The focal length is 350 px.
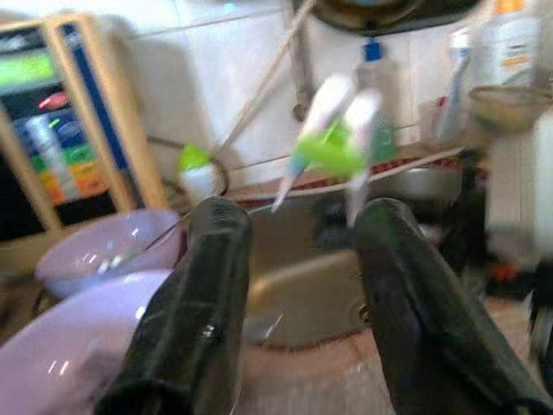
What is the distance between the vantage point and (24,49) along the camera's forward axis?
1.181ft

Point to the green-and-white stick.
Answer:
(333, 142)

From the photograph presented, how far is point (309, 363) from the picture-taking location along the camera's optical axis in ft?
0.852

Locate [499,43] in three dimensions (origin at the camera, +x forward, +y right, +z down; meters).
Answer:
(0.597, 0.387, -0.289)

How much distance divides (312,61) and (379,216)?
1.893 feet

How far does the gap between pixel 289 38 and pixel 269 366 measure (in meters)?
0.448

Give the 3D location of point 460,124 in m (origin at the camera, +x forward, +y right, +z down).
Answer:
(0.612, 0.325, -0.152)

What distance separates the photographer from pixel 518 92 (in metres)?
0.554

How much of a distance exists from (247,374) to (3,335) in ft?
0.920

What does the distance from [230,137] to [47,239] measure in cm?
31.6

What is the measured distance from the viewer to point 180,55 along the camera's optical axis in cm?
55.1

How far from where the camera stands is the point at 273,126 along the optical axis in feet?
2.046

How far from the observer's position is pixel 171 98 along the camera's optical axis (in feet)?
1.864

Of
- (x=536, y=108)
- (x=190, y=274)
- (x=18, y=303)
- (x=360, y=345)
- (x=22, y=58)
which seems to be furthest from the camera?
(x=536, y=108)

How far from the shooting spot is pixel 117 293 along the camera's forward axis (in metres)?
0.287

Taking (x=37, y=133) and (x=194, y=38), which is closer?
(x=37, y=133)

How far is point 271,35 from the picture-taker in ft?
1.884
